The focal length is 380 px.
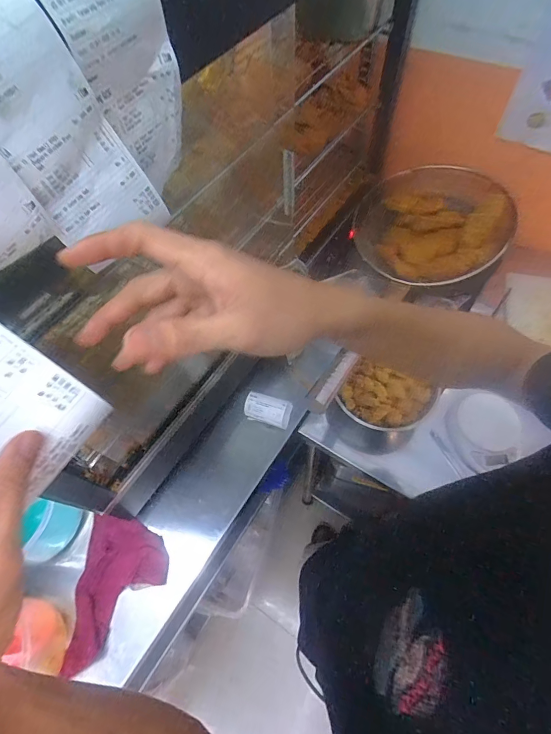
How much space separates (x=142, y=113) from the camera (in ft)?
0.93

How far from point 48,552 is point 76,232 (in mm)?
661

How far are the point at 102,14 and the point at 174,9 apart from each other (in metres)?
0.36

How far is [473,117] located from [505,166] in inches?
5.98

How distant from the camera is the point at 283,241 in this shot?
856 millimetres

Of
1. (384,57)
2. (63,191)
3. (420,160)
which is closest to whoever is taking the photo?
(63,191)

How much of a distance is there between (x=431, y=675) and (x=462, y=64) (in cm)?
93.5

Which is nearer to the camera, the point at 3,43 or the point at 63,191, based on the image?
the point at 3,43

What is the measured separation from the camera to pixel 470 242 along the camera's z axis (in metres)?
0.83

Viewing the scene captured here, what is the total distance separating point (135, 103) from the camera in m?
0.28

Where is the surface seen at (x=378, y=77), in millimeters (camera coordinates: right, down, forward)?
(204, -571, 748)

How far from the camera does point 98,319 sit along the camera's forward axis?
253 mm

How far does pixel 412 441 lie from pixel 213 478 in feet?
1.33

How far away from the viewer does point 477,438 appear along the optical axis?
2.405ft

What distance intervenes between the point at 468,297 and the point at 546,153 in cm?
35.4

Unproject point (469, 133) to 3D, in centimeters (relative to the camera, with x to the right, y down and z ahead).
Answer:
(49.6, -59.7, 97.0)

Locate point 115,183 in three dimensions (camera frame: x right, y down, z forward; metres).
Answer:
(-0.116, -0.134, 0.276)

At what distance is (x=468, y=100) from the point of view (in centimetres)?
84.5

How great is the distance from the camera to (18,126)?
219 mm

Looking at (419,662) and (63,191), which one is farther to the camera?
(63,191)

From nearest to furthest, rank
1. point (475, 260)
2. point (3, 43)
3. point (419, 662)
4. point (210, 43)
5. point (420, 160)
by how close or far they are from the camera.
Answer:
point (3, 43), point (419, 662), point (210, 43), point (475, 260), point (420, 160)

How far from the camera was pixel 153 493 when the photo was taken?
73.5cm

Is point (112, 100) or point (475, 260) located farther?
point (475, 260)
